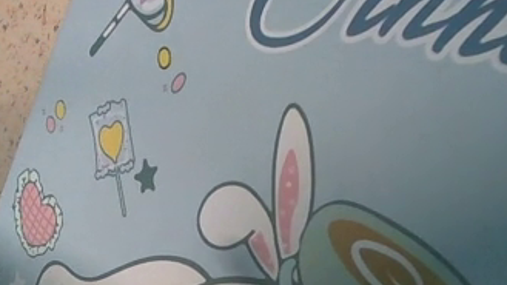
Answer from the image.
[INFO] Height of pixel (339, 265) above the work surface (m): 0.08
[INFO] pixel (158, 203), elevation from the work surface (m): 0.08
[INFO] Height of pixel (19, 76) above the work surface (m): 0.00
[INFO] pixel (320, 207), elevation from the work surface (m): 0.08
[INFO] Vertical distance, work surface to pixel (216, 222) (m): 0.08
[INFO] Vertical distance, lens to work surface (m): 0.15
